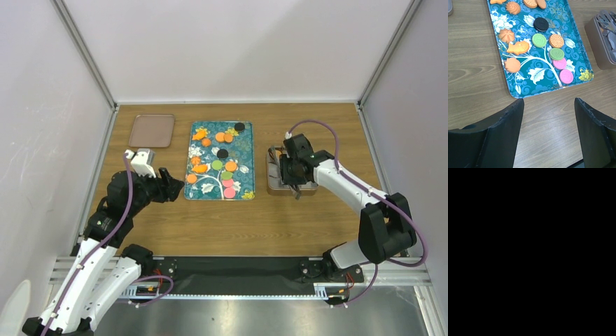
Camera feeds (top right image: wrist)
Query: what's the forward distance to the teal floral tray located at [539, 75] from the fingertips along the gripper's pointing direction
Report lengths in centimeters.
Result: Approximately 18.1 centimeters.
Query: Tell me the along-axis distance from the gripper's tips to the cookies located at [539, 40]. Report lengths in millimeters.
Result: Approx. 275 millimeters.
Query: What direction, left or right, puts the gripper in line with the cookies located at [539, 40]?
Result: I'm going with left.
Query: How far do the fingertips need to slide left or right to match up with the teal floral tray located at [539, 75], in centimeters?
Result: I'd say 2.8 centimeters to the left.
